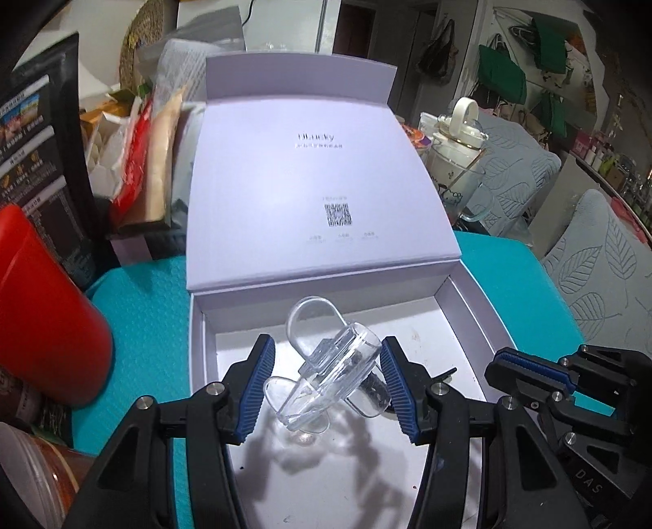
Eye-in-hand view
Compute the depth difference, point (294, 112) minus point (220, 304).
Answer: 6 cm
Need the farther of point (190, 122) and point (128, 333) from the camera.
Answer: point (190, 122)
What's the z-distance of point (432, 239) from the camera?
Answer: 20 cm
